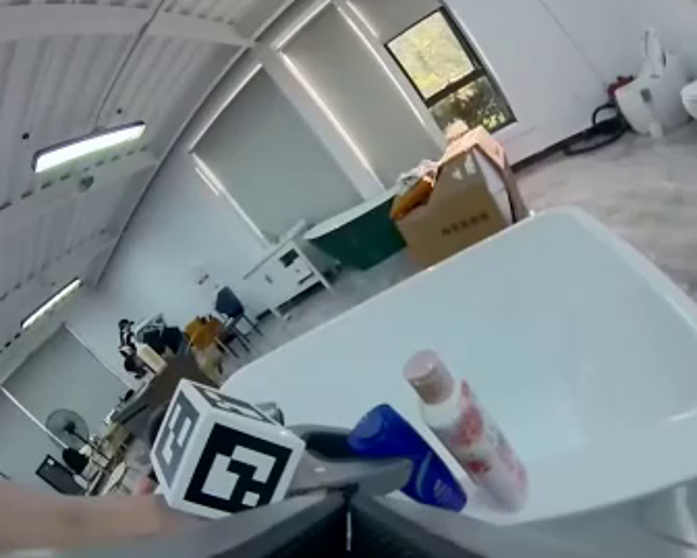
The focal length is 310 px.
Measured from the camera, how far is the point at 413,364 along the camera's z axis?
0.734 ft

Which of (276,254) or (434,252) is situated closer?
(434,252)

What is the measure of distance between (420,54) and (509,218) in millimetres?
2212

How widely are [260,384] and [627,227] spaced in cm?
195.8

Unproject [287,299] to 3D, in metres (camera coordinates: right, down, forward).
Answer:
(-0.797, 0.259, 4.039)

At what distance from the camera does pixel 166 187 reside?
13.150ft

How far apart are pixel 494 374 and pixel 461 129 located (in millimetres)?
3161

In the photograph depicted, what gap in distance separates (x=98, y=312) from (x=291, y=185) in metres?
4.307

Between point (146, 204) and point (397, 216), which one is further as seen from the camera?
point (146, 204)

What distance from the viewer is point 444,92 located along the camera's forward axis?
3113 millimetres

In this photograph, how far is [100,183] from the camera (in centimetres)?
296.3

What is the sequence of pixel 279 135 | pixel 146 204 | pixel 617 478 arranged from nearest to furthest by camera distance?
pixel 617 478 < pixel 279 135 < pixel 146 204

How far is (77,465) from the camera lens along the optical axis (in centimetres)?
297.0

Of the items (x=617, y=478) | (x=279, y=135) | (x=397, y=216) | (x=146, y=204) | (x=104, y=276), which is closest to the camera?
(x=617, y=478)

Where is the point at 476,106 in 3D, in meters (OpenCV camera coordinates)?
(1.325, -1.879, 3.103)

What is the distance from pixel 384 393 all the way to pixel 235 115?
12.352ft

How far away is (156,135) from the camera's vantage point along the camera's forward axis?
352.2 cm

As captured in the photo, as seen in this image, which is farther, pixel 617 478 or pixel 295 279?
pixel 295 279

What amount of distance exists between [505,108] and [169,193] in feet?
13.919

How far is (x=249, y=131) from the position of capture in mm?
3619

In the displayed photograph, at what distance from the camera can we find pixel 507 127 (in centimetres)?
297.1

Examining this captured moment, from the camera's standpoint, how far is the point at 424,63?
118.43 inches

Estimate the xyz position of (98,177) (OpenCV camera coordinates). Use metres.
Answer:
(-2.707, -1.215, 2.943)
